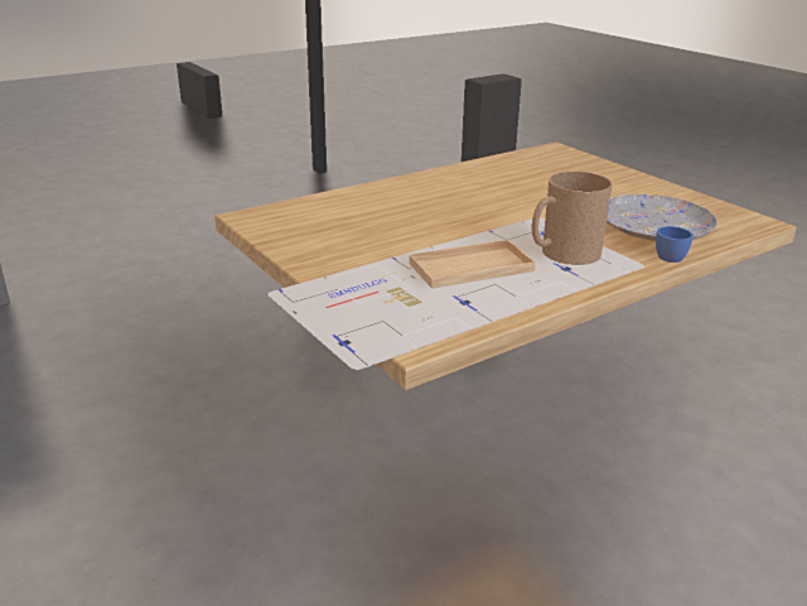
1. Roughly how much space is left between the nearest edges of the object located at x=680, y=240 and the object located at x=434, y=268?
About 187 mm.
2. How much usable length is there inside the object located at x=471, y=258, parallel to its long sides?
About 153 mm.
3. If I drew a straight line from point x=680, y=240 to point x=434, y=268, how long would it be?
About 348 mm.
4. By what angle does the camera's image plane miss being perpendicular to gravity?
About 62°.
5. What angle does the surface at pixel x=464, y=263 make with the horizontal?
About 0°.
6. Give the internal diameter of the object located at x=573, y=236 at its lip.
About 84 mm.
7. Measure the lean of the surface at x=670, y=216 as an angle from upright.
About 89°.
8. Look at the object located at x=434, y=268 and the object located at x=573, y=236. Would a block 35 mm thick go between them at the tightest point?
No.
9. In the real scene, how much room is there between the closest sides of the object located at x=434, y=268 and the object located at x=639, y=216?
About 177 mm.
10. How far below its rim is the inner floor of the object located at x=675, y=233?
About 37 mm.
